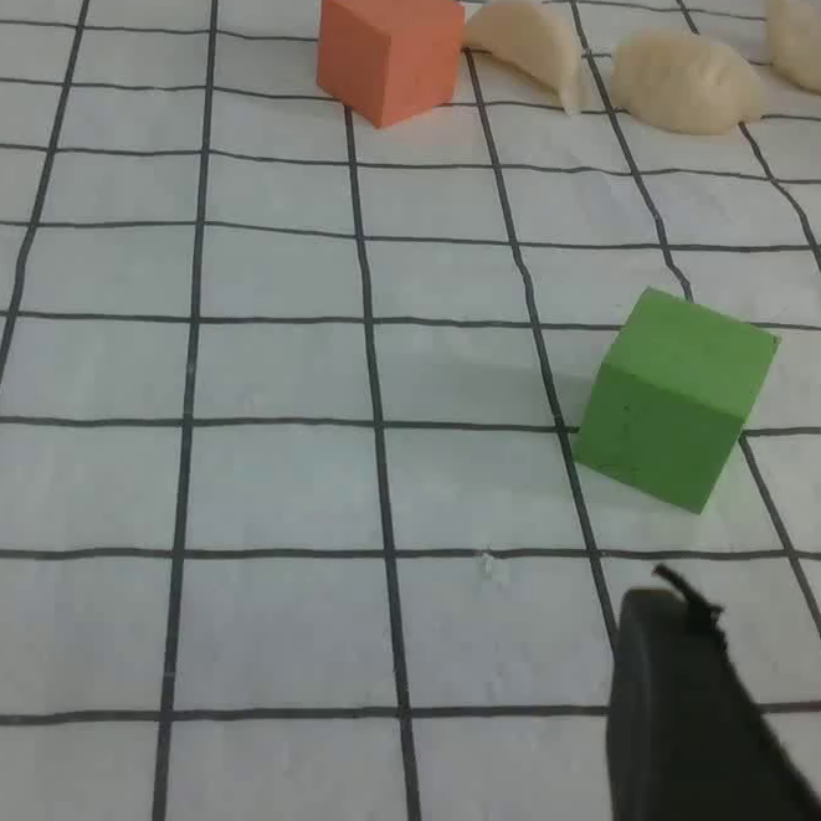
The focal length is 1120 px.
**Stretching a string straight from the camera to each, which of the green cube near (686, 363) or the cream-white dumpling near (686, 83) needs less string?**
The green cube.

**Sorting the green cube near (686, 363) and the cream-white dumpling by pixel row counted from the top, largest first, which ends up first in the list: the green cube near (686, 363) or the cream-white dumpling?**
The green cube.

**Working up from the photo's lower edge, would the cream-white dumpling be met sooner than the green cube near (686, 363)?**
No.

**Suppose a lens blur is added that grows stronger with distance from the camera. Which of the cream-white dumpling or the green cube near (686, 363) would be less blurred?**
The green cube.

